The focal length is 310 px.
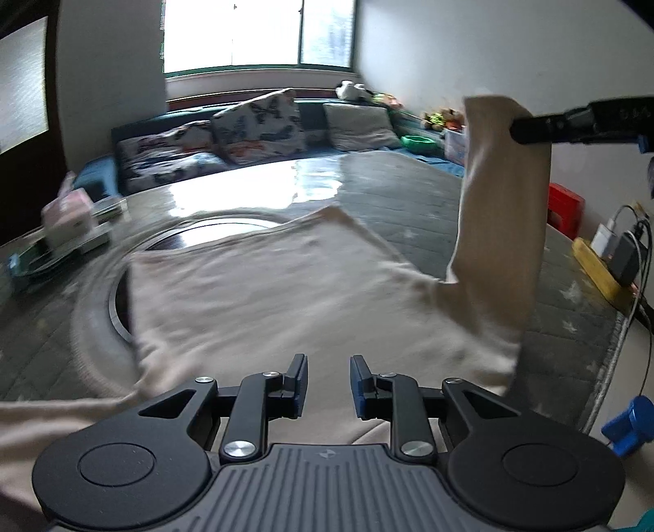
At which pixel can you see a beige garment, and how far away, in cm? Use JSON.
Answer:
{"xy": [285, 282], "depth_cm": 29.8}

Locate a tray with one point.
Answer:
(41, 264)

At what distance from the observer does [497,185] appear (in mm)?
201

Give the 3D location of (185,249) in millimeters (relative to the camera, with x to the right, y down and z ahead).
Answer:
(-175, -47, 335)

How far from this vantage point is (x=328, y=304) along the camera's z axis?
0.273 meters

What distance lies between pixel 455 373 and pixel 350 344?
0.282 feet

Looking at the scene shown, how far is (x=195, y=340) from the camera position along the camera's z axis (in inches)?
9.11

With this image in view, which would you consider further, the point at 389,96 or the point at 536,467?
the point at 389,96

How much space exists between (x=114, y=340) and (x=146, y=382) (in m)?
0.092

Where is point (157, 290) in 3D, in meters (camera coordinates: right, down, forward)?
(-0.177, 0.002, 0.275)

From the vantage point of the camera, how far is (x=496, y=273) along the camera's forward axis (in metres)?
0.235

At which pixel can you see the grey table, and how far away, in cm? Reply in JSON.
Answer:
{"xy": [400, 192], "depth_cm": 52.6}

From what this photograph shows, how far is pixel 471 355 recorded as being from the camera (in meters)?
0.223

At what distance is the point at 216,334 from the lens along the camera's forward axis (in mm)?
239

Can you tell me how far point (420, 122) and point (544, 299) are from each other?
2.521 meters

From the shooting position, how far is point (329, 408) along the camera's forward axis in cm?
18.7

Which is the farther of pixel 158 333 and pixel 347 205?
pixel 347 205

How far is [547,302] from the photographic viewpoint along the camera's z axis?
297 mm

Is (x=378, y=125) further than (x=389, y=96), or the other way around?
(x=389, y=96)

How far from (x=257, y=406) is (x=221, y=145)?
80.98 inches
